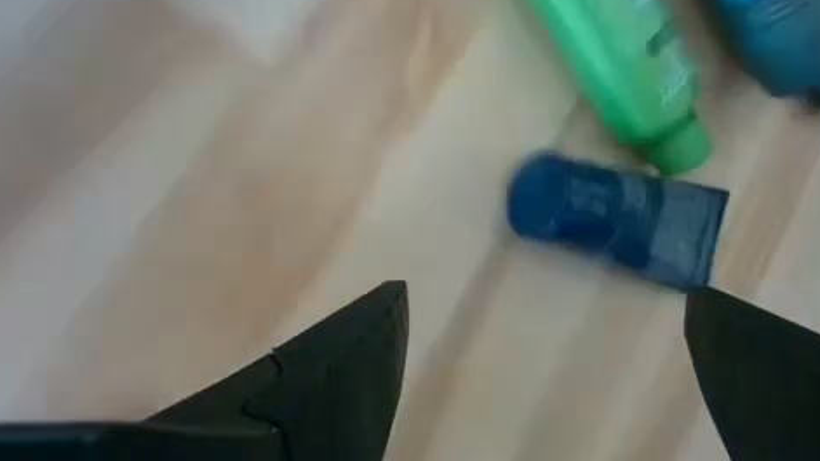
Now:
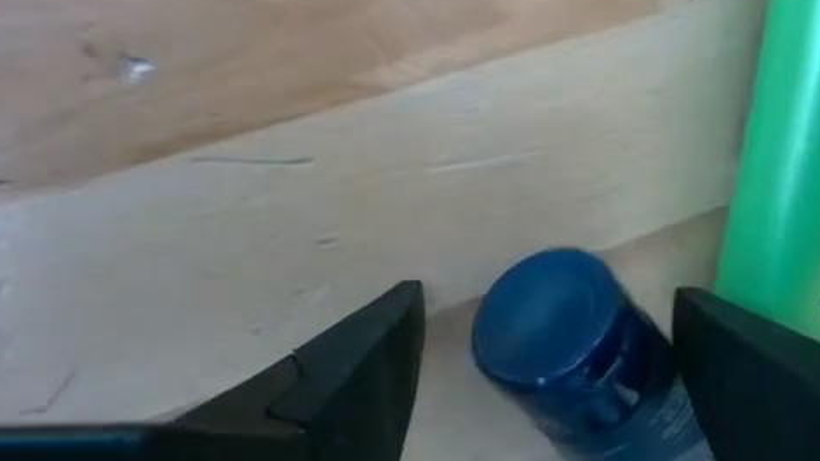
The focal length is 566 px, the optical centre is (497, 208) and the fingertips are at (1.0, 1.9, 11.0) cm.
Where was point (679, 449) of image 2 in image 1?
[657, 217]
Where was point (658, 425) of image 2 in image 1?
[631, 209]
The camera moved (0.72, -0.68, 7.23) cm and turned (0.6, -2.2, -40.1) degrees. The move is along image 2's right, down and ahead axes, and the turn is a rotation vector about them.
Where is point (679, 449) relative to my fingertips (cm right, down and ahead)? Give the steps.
In image 1: (657, 217)
Lens distortion: small
Without the rotation = (657, 217) rotated by (-0.6, 2.2, 40.1) degrees = (633, 332)
Disparity in y = 332 - 449 = -117 px
Pixels from centre = 332 - 208 = 124 px
Depth = (focal length * move down - pixels from centre * move ahead) / disparity = (566 * (-0.68) - 124 * 7.23) / (-117) = (-384.88 - 896.52) / (-117) = -1281.4 / (-117) = 11.0 cm
Right of the camera = (x - centre x) * depth / focal length = (679 - 497) * 11.0 / 566 = 3.5 cm
Down from the camera = (y - centre y) * depth / focal length = (449 - 208) * 11.0 / 566 = 4.7 cm
Offset = (right, down, depth) - fingertips = (3.5, 4.7, 11.0) - (1.0, 1.9, 11.0) = (2.5, 2.8, 0.0) cm
Between the fingers? no
